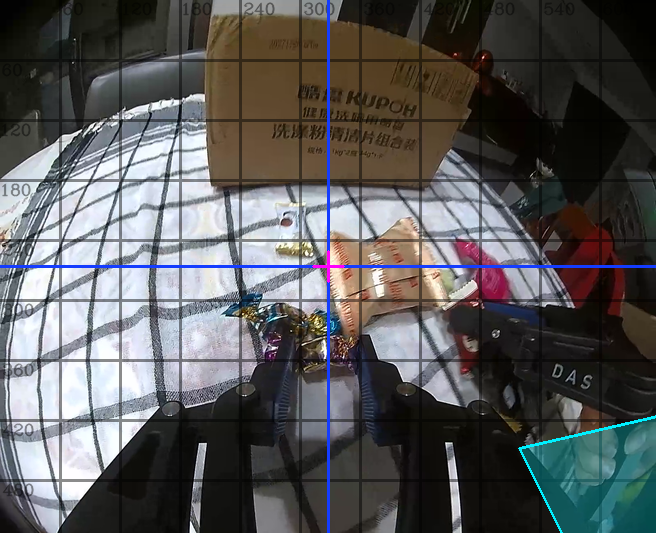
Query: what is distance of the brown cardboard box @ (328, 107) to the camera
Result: 16.1 centimetres
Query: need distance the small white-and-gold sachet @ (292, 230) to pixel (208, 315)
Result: 8.4 centimetres
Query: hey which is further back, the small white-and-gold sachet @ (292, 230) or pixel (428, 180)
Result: Pixel (428, 180)
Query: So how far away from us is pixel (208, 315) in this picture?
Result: 13.9 centimetres
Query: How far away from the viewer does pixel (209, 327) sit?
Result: 13.5 centimetres
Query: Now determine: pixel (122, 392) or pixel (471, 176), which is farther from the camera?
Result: Pixel (471, 176)
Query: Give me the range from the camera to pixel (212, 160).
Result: 17.2 centimetres
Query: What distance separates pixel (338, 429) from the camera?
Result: 11.8 centimetres
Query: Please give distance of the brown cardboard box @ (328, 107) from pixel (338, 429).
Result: 21.6 centimetres
